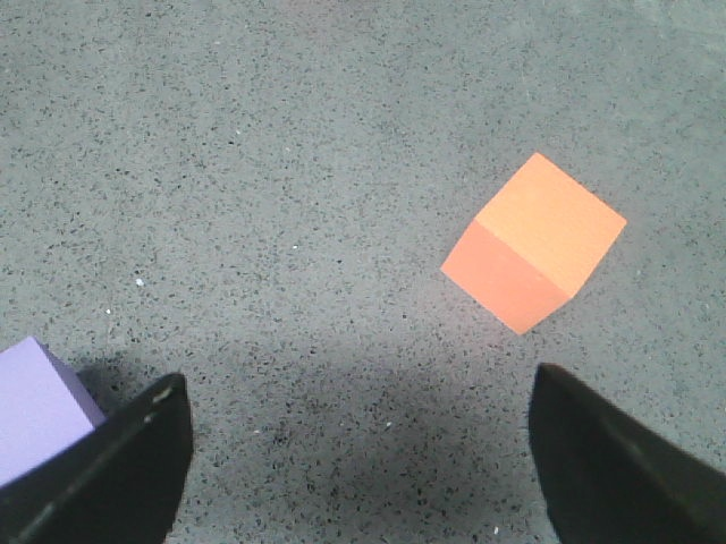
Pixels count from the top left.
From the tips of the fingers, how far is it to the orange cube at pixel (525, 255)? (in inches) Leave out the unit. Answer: 7.0
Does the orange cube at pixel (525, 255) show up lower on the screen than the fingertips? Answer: no
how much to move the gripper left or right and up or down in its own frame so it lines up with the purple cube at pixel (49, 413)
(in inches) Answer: left by 4.6, then down by 2.2
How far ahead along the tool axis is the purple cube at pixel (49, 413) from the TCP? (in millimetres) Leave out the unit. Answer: 75
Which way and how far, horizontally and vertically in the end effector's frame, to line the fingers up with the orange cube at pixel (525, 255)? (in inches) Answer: right by 3.0, then down by 0.9
